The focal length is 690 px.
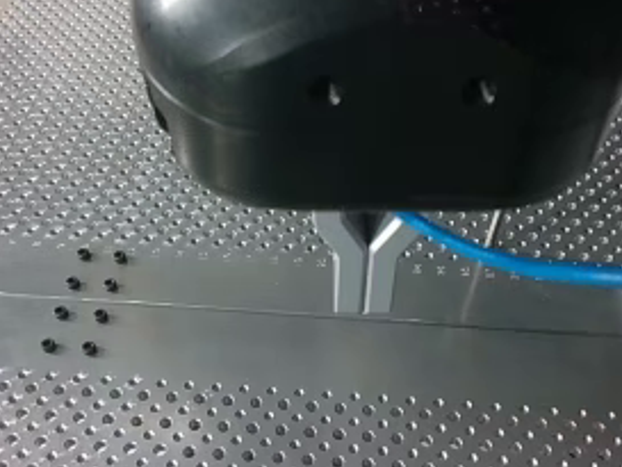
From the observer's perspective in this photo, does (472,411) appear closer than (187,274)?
Yes

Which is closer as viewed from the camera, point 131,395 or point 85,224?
point 131,395

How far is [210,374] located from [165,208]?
0.180 m

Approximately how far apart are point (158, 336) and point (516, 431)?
0.269 meters

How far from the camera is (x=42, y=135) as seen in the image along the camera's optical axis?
2.233ft

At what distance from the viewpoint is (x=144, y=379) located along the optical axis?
1.635 ft

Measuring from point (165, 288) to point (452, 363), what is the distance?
0.233m

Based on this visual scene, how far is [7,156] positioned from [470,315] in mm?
449

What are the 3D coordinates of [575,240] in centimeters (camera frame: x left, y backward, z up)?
(-22.9, -60.0, -0.6)

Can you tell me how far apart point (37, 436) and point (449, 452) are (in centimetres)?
28.0

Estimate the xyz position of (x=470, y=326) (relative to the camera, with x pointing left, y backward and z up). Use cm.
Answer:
(-12.4, -53.7, -7.3)

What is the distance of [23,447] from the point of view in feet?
1.512

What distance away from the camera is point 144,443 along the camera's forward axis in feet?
1.523

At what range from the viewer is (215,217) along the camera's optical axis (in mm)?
611

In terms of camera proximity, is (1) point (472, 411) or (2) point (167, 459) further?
(1) point (472, 411)

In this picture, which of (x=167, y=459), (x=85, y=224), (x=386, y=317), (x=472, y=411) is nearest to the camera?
(x=167, y=459)

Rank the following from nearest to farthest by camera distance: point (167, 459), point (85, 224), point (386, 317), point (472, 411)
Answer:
1. point (167, 459)
2. point (472, 411)
3. point (386, 317)
4. point (85, 224)

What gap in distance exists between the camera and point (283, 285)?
560 mm

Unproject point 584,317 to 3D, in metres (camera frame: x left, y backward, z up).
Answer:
(-0.215, -0.544, -0.067)

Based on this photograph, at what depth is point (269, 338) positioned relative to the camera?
524mm

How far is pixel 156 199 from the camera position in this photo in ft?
2.049

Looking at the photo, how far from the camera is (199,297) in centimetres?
55.0

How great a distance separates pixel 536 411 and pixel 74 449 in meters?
0.320
